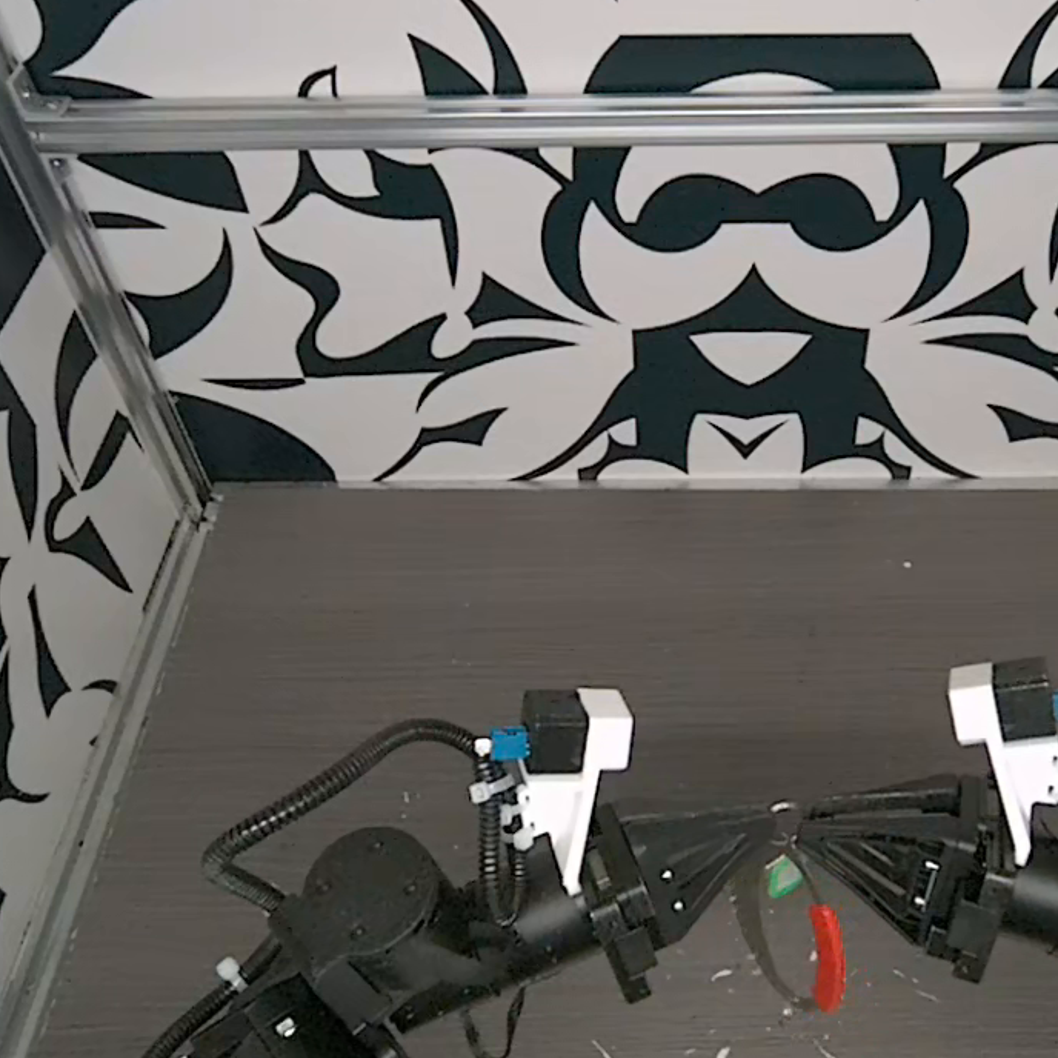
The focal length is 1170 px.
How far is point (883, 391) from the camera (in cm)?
119.2
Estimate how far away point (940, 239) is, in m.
1.063
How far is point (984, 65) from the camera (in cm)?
94.3
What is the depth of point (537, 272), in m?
1.084
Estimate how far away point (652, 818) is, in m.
0.573
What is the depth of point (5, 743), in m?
0.959
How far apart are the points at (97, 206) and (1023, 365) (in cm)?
87.8
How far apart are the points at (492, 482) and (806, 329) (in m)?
0.378
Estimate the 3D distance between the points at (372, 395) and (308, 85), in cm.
31.1
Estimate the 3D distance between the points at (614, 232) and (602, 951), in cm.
71.9
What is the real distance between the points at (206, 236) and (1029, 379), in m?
0.792
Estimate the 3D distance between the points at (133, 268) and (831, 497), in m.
0.710
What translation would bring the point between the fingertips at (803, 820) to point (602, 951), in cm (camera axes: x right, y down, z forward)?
-9.8, 4.8, -6.3
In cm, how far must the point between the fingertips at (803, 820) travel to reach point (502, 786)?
16.2
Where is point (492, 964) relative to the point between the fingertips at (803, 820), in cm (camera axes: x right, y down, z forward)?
-15.0, 5.8, -5.2
